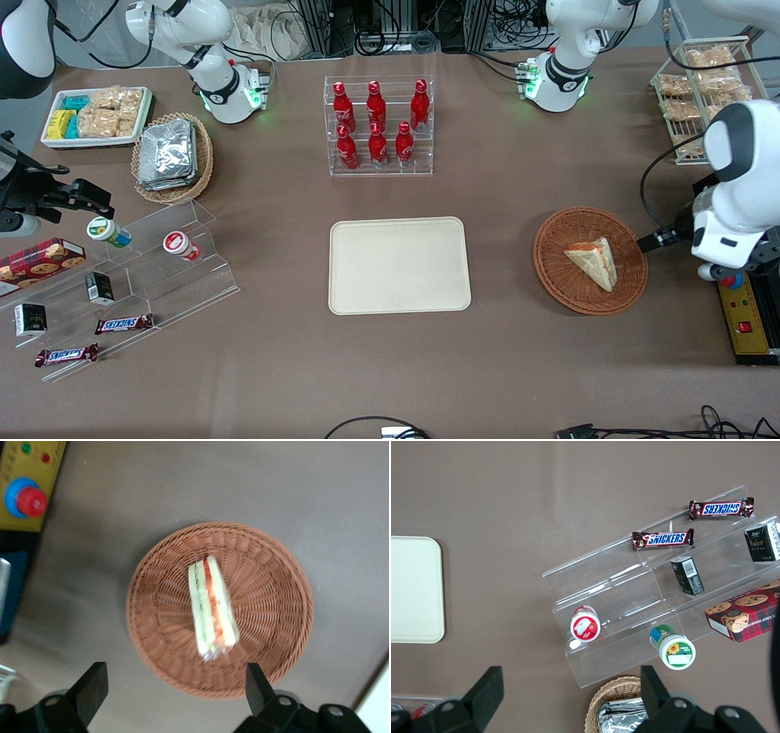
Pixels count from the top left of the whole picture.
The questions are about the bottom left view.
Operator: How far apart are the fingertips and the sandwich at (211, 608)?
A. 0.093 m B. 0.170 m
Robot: B
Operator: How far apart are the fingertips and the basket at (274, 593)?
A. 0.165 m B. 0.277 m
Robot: B
